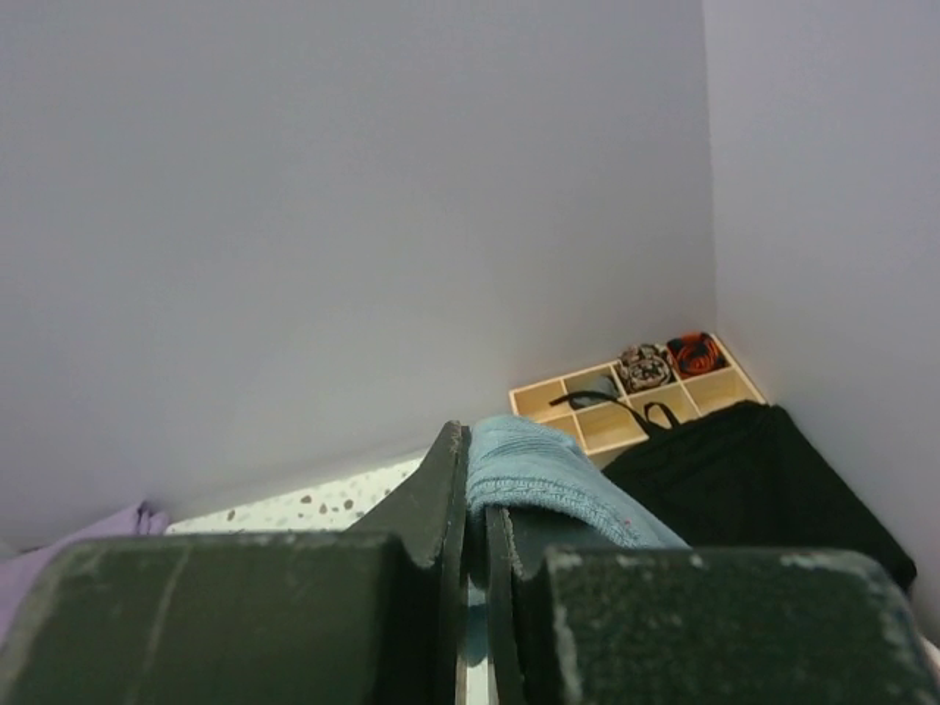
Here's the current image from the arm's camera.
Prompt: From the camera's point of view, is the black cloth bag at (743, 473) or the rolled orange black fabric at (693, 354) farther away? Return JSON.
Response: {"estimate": "rolled orange black fabric"}

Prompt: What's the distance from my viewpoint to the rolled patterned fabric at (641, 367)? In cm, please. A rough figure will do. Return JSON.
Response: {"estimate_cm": 81}

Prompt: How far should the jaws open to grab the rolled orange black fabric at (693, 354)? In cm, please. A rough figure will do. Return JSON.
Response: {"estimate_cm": 6}

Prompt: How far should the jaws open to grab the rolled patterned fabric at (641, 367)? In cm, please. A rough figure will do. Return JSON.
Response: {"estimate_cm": 7}

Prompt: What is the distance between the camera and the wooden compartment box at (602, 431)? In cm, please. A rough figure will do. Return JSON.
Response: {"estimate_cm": 76}

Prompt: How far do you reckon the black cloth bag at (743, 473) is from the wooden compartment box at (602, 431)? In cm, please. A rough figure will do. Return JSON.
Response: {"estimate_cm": 18}

